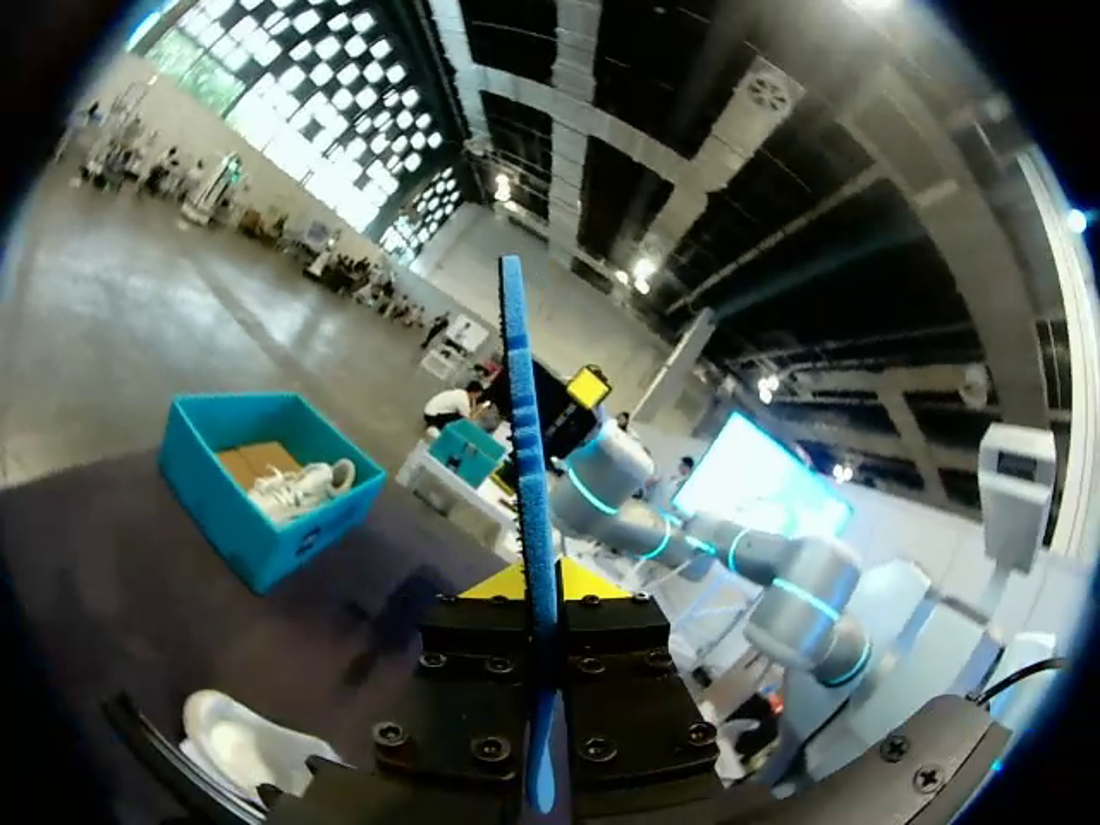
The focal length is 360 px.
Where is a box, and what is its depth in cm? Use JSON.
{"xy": [464, 447], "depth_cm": 156.9}
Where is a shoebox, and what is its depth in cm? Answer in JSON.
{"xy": [262, 550], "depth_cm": 34.6}
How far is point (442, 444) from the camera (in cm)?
156.2
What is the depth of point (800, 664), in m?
0.305
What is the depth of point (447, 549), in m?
0.883
